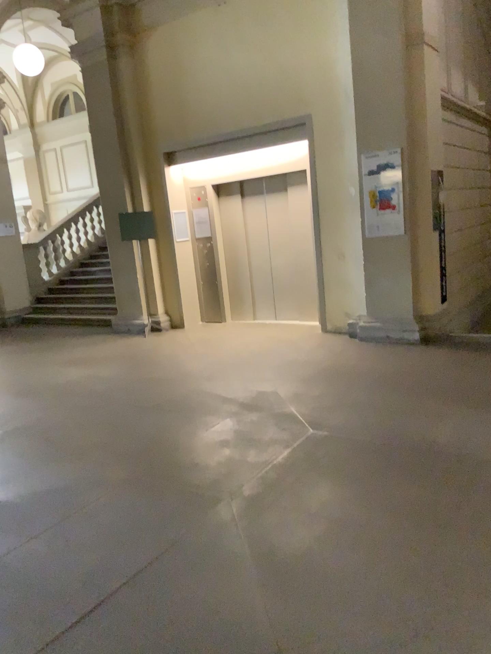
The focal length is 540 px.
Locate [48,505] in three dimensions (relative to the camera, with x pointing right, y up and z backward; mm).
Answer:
(-1129, -1074, -3141)

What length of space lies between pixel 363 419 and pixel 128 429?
1.79 meters

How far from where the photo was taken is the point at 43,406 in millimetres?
4961

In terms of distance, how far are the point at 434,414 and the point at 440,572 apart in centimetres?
180

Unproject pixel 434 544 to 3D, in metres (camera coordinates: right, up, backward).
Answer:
(0.85, -1.00, -2.42)

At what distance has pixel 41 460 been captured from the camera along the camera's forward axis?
383 centimetres

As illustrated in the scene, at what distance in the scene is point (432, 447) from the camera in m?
3.39

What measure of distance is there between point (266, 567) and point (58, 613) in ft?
2.86

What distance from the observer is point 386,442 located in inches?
139

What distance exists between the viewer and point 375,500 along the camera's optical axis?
283 cm

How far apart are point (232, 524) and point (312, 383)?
229cm

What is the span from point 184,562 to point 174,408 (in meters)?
2.17

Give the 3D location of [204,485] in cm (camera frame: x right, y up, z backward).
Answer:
(-23, -97, -319)

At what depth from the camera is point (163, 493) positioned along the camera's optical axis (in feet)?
10.3

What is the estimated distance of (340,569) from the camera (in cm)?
231

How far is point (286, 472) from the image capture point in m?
3.24

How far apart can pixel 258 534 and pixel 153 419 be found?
6.40ft

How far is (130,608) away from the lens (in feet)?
7.22
